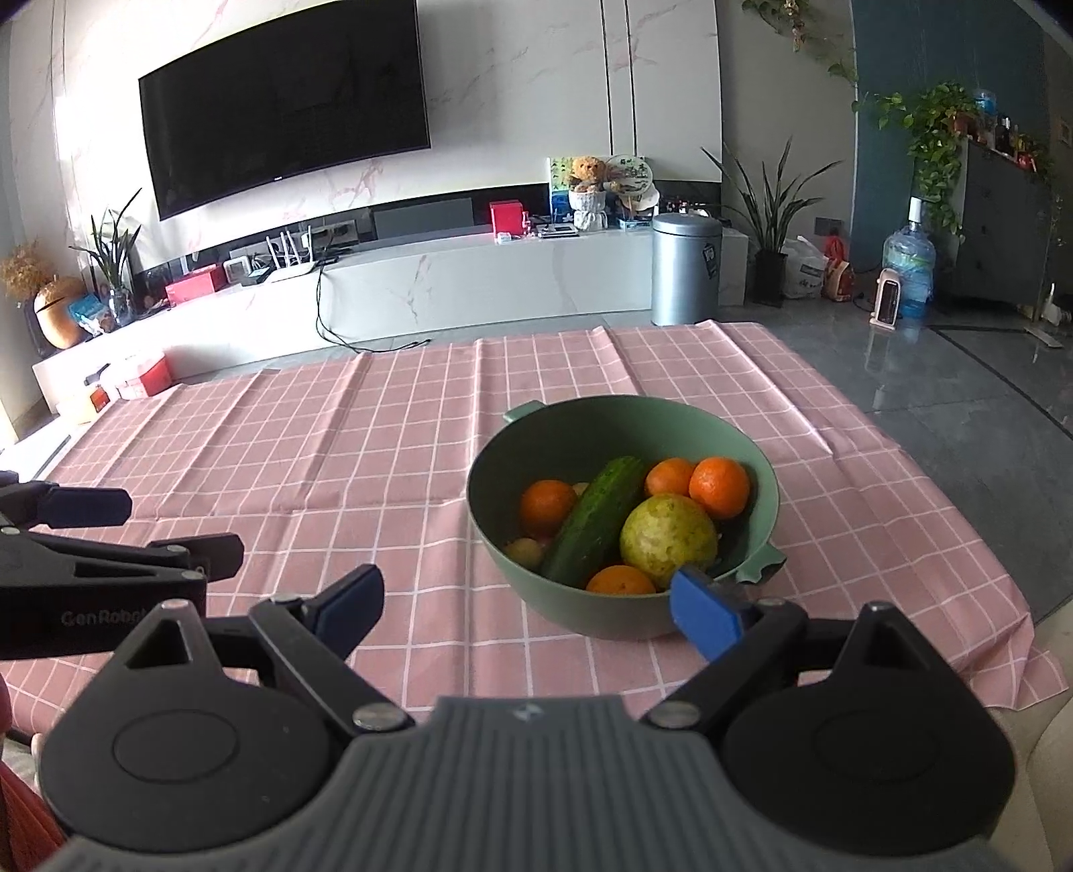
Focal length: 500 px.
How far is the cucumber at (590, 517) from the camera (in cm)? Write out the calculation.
True size ~ 3.5 cm
Endpoints: (574, 507), (618, 535)
Size in pixels = sqrt((618 - 574)**2 + (535 - 507)**2) = 52 px
Distance = focal length * true size / size in pixels = 500 * 3.5 / 52 = 33.7 cm
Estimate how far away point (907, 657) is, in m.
0.064
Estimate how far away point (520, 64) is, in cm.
150.5
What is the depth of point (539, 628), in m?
0.315
